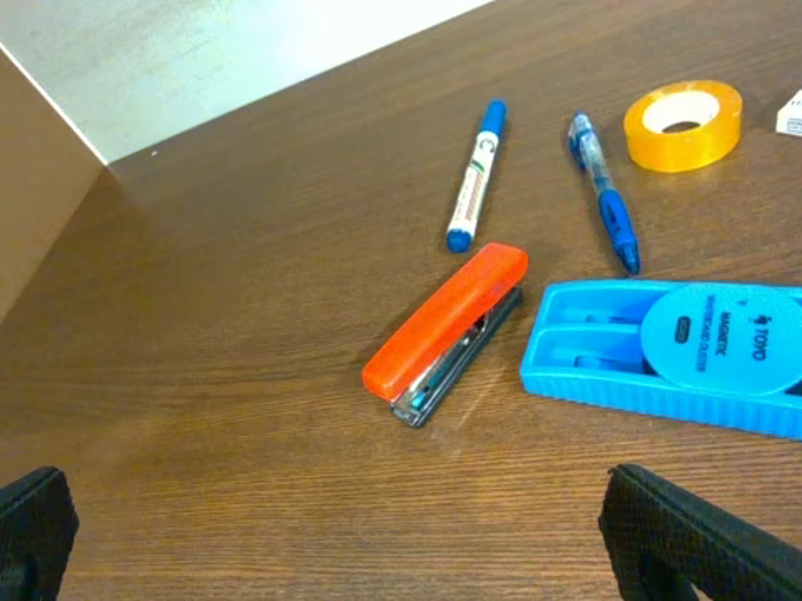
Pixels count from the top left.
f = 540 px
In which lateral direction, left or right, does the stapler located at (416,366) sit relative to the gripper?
right
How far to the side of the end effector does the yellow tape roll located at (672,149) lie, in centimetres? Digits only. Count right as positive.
+17.4
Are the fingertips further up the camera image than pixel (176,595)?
yep
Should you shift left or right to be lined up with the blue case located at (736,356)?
right
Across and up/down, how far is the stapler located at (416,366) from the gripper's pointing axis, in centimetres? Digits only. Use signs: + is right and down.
+3.2, +6.0
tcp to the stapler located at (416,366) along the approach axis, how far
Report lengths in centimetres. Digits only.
13.4
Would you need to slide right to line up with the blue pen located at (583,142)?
yep
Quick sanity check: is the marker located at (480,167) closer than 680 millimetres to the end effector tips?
yep
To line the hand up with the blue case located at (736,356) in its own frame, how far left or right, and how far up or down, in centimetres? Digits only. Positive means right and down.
+14.0, +3.0
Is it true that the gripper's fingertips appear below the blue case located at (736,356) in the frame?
yep
